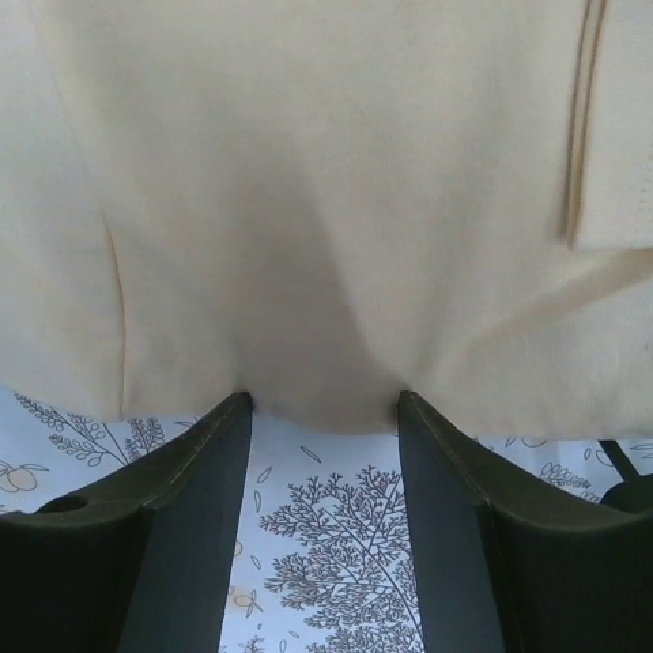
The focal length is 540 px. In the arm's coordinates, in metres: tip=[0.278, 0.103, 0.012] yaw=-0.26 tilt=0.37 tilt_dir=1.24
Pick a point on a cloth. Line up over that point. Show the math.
Cloth: at (169, 204)
Spot straight below the gripper: (323, 401)
Gap right in the picture ≈ -0.035 m
Gap up in the picture ≈ 0.056 m
Picture right, in the arm's axes = (cos(yaw), sin(yaw)) = (cos(-0.26), sin(-0.26)) = (0.966, -0.257)
Picture up, in the arm's axes = (-sin(yaw), cos(yaw)) = (0.257, 0.966)
Move = gap right * picture right + gap up * picture up = -0.035 * (0.966, -0.257) + 0.056 * (0.257, 0.966) = (-0.019, 0.063) m
Target = tip + move = (0.278, 0.103) + (-0.019, 0.063) = (0.259, 0.166) m
Length of the move = sqrt((-0.019)^2 + 0.063^2) = 0.066 m
Already lined up (within 0.02 m)? 0.066 >= 0.02, so no
